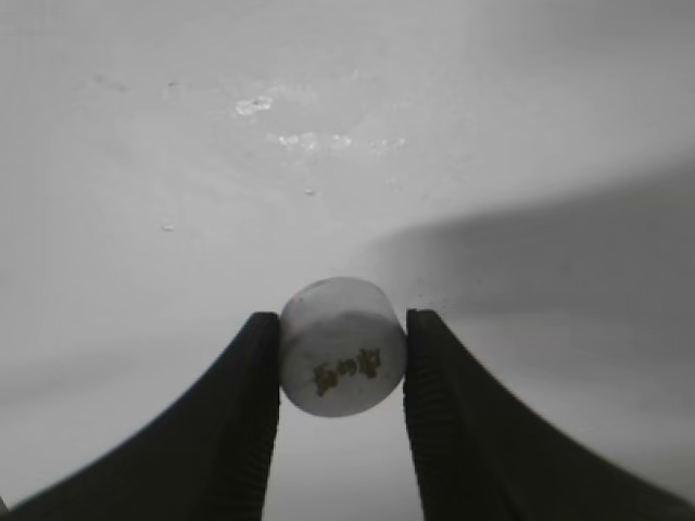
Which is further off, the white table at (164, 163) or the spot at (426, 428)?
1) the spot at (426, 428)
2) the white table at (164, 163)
2) the white table at (164, 163)

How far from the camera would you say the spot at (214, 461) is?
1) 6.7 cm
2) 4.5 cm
1) 6.7 cm

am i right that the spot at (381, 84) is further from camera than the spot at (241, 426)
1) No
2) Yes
2) Yes

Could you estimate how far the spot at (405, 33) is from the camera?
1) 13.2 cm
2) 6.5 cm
1) 13.2 cm

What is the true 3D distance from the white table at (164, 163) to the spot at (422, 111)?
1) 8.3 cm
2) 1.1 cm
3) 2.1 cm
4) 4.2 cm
1) 8.3 cm

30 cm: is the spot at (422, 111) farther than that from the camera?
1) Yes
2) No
2) No

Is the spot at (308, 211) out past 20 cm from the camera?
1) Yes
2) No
2) No

